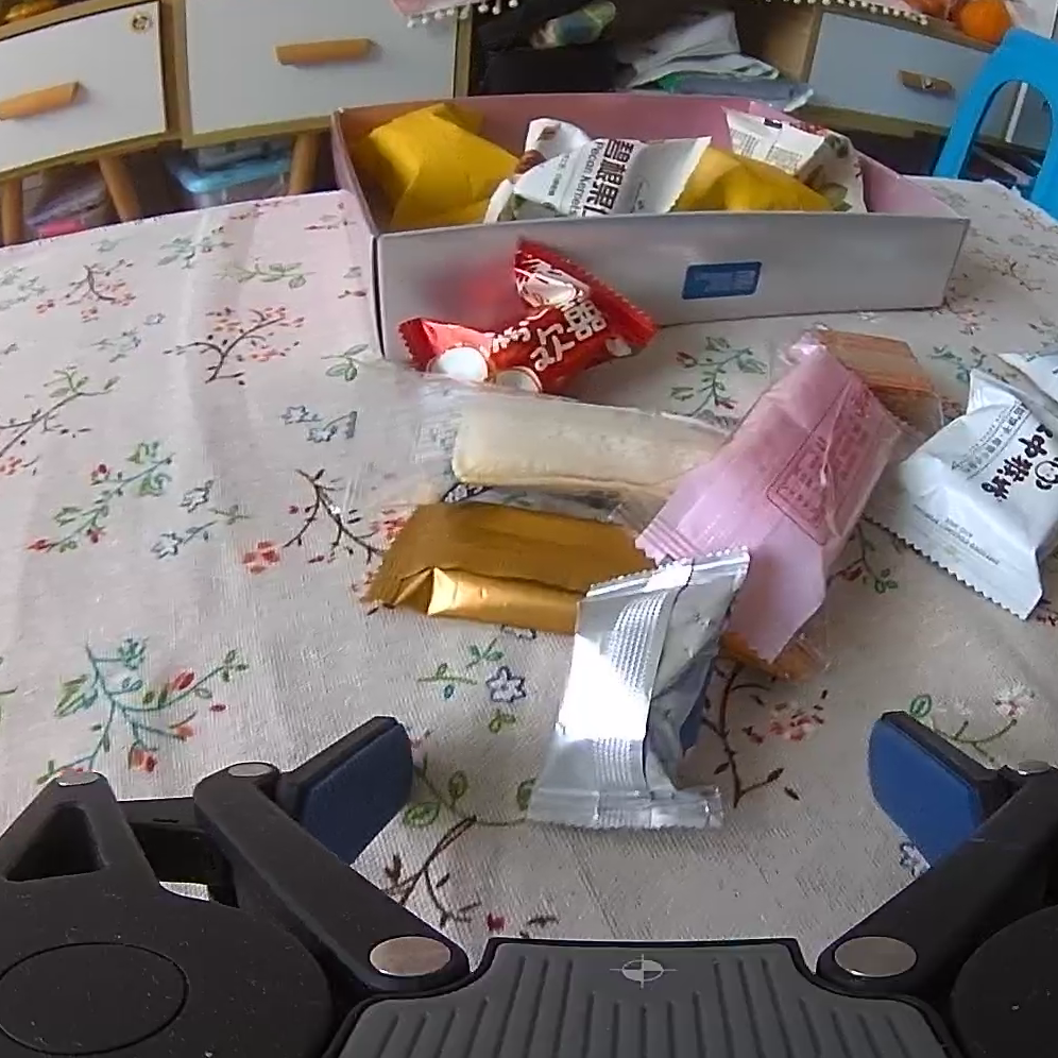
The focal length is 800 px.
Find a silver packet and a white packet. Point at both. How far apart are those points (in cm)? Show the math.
Silver packet: at (640, 704), depth ≈ 14.5 cm
White packet: at (1004, 490), depth ≈ 20.6 cm
Difference in the image plane ≈ 11.0 cm
Depth difference = 20.6 − 14.5 = 6.1 cm
Straight-line distance = √(difference in the image plane² + depth difference²) = √(11.0² + 6.1²) = 12.6 cm
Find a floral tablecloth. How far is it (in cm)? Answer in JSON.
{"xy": [60, 460], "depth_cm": 20.3}
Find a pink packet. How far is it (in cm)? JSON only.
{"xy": [792, 468], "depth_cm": 17.7}
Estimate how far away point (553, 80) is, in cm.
95.7
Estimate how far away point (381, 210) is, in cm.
33.3
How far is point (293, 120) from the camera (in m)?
0.868
